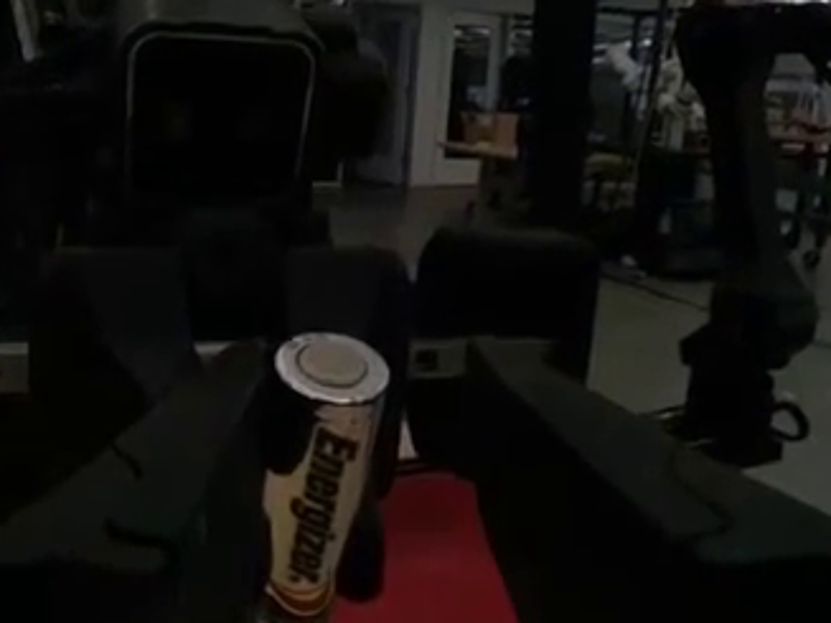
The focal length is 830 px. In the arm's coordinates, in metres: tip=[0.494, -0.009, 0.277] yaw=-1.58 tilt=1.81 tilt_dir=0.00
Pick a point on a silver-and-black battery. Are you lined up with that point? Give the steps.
Silver-and-black battery: pixel (329, 367)
Going straight down, the gripper lands at: (369, 530)
Error right in the picture ≈ -0.007 m
Error up in the picture ≈ -0.009 m (as if seen from straight overhead; perspective puts the point's pixel above the landing spot)
Picture right, in the arm's axes = (cos(yaw), sin(yaw)) = (cos(-1.58), sin(-1.58)) = (-0.009, -1.000)
Picture up, in the arm's axes = (-sin(yaw), cos(yaw)) = (1.000, -0.009)
Move = error right × picture right + error up × picture up = -0.007 × (-0.009, -1.000) + (-0.009) × (1.000, -0.009) = (-0.009, 0.007) m
Target = tip + move = (0.494, -0.009) + (-0.009, 0.007) = (0.485, -0.002) m
Distance to move = √((-0.009)² + 0.007²) = 0.011 m
Lined up (within 0.02 m)? 0.011 < 0.02, so yes
